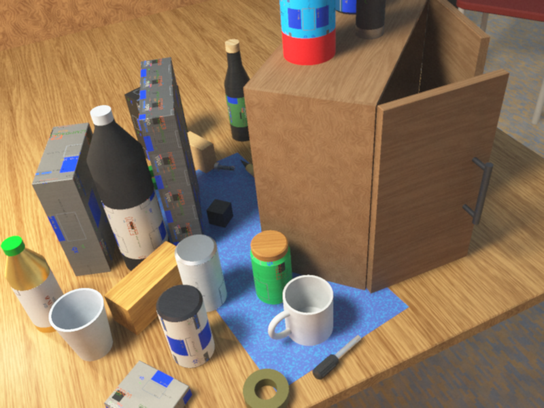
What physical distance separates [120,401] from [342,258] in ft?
1.286

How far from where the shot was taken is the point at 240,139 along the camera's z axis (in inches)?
49.08

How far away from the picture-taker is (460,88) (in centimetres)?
68.0

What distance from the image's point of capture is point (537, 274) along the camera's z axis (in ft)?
2.912

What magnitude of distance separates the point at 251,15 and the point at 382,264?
4.071 ft

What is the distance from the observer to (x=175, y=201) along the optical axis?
2.950ft

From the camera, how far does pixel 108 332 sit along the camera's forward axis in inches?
32.36

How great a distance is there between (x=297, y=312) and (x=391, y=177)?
23.3 cm

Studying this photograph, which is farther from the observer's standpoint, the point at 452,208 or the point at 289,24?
the point at 452,208

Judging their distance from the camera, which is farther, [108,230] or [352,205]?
[108,230]

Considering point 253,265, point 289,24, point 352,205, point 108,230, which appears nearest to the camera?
point 289,24

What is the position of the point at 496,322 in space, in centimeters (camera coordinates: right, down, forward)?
(35.6, 18.8, 84.8)

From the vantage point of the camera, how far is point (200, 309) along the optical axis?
0.743 meters

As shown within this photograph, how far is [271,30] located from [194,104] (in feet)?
1.569

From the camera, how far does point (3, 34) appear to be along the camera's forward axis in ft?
5.678

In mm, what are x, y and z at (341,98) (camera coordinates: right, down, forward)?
(89, -135, 680)

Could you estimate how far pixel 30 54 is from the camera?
1719 millimetres

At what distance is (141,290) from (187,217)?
0.503 ft

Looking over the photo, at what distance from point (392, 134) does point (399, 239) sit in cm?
20.5

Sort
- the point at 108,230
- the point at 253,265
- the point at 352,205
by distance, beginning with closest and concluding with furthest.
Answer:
the point at 352,205 → the point at 253,265 → the point at 108,230

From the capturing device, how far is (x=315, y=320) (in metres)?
0.777

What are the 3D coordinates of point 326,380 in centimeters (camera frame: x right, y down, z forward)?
(7.8, 25.5, 77.2)
